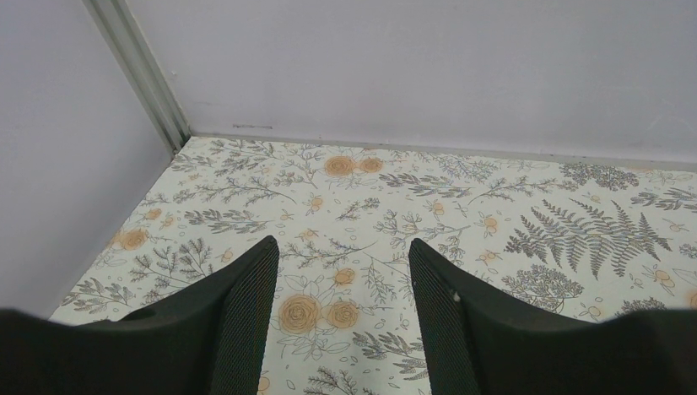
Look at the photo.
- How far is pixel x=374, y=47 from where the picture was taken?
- 16.2in
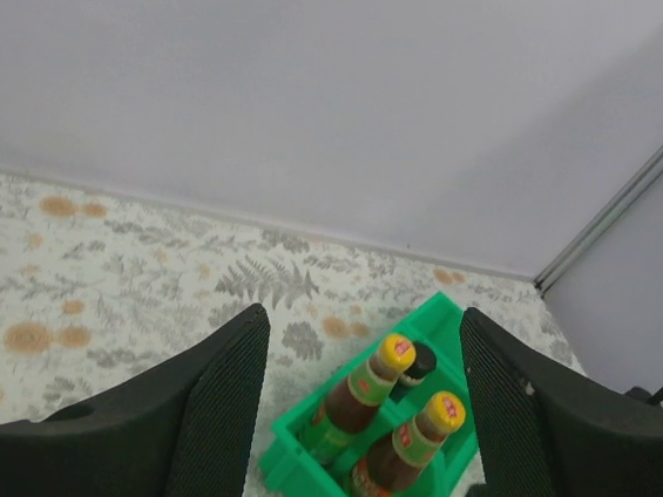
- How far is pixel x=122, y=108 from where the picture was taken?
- 25.7in
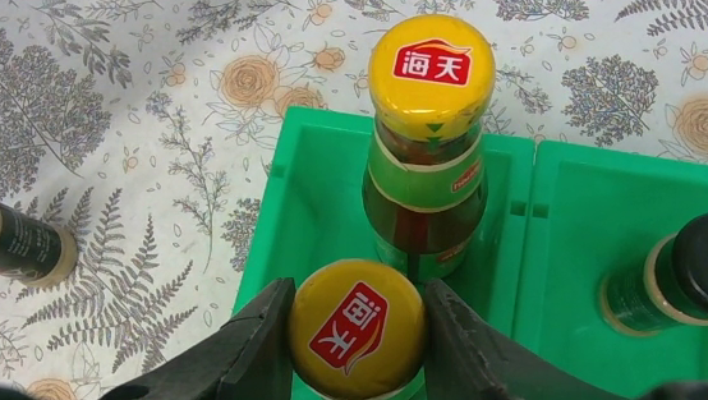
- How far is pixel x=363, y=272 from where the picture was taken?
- 5.0in
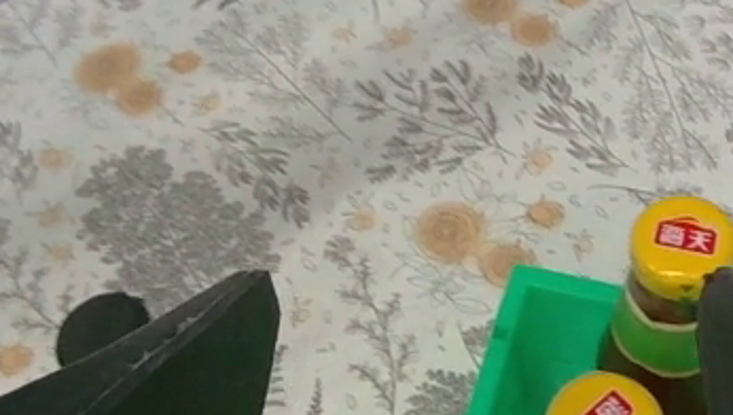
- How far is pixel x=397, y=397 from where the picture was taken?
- 18.6in
